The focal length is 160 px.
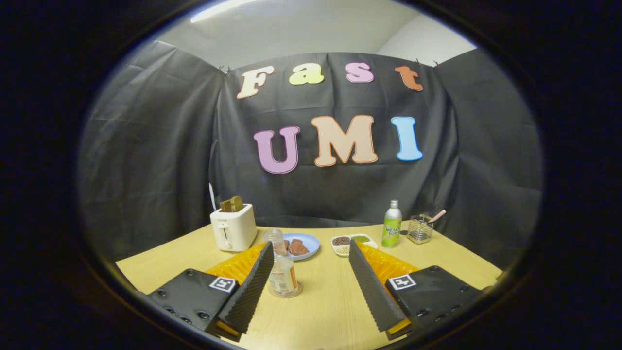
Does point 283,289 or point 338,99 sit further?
point 338,99

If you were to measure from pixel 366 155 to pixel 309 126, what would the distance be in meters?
0.369

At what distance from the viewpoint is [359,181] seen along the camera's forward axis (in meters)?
0.825

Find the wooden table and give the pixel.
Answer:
(320,311)

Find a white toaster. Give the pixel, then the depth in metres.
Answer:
(233, 227), 0.444 metres

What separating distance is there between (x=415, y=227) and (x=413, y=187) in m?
0.364

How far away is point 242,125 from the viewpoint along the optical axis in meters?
0.956

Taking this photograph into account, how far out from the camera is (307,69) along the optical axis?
2.815 ft

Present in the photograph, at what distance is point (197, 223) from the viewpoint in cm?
75.6

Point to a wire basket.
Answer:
(420, 229)

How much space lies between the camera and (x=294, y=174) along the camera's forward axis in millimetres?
884

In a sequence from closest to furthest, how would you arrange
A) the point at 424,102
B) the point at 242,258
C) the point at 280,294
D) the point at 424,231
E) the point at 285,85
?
the point at 242,258, the point at 280,294, the point at 424,231, the point at 424,102, the point at 285,85

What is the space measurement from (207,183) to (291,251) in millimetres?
829

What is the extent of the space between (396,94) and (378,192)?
2.377ft

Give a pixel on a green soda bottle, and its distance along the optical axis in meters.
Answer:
(391, 224), 0.458 meters

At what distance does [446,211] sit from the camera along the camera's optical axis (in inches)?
28.00

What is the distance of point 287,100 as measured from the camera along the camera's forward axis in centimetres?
88.8

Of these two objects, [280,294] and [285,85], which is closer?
[280,294]

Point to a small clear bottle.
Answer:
(282, 267)

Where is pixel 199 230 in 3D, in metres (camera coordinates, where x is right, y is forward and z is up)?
(-0.579, 0.606, -0.283)

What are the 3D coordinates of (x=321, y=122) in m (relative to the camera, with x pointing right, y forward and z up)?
(0.036, 0.838, 0.373)

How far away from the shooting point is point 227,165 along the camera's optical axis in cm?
96.2
